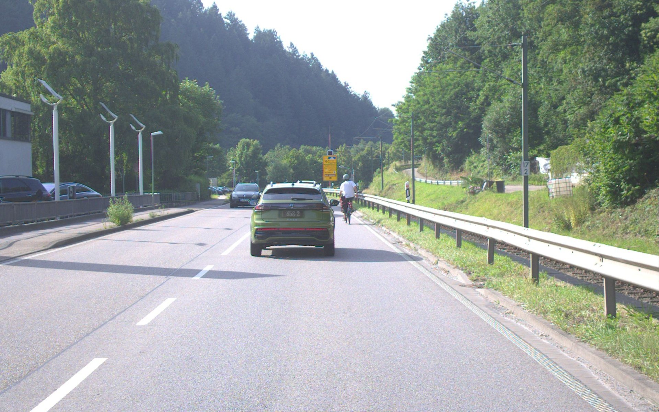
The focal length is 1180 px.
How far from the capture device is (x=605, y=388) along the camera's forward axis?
28.7 ft

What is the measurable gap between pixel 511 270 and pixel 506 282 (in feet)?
7.13

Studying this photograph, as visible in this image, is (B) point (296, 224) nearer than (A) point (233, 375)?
No

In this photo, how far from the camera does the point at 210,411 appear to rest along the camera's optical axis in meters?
7.79

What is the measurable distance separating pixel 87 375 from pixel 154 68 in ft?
225

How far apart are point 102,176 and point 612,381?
6820cm

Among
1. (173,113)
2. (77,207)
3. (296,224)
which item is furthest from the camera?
(173,113)

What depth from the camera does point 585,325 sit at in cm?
1148

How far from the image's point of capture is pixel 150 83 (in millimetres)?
75884

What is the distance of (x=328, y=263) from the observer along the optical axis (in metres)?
21.7

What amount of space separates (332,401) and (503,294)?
7271 mm

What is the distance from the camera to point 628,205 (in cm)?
4513

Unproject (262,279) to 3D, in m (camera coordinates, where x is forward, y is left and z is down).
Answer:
(18.05, 1.00, 1.19)

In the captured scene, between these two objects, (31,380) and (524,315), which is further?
(524,315)

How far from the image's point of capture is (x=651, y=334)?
11042 millimetres

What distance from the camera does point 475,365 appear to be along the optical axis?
381 inches

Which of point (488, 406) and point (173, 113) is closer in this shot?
point (488, 406)

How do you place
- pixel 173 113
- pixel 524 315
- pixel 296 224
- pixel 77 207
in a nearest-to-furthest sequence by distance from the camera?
pixel 524 315 → pixel 296 224 → pixel 77 207 → pixel 173 113

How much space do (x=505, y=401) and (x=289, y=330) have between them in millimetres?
4116

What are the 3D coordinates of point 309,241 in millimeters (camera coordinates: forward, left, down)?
(22676, 336, 766)

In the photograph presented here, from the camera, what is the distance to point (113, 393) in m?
8.49

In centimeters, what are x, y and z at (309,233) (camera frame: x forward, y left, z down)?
(2273, 34, 61)

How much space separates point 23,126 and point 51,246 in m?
40.8
